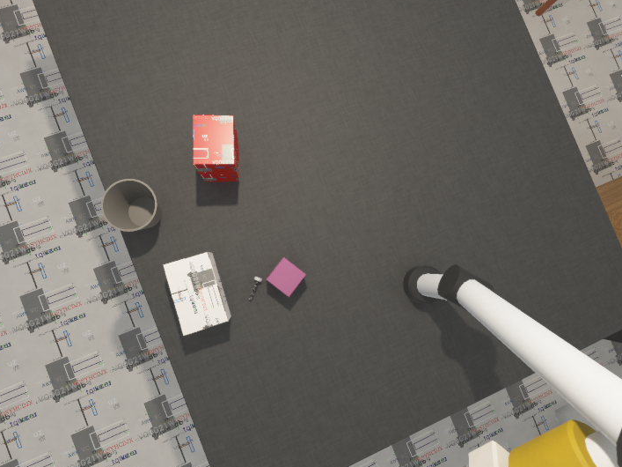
Q: how far away is the box at pixel <197, 292> from the cube at pixel <286, 277>
A: 15.0 centimeters
Q: Which is further off, the box at pixel <197, 292> or point <551, 373>?
A: The box at pixel <197, 292>
Q: Please give distance of point <93, 199> from the cup at pixel <130, 205>.
A: 79.3 centimeters
Q: Compute the norm of the vector from point <270, 92> to point <215, 125>.
A: 19.4 centimeters
Q: What depth does the camera see the cup at pixel <130, 205> at?
A: 70.7 centimeters
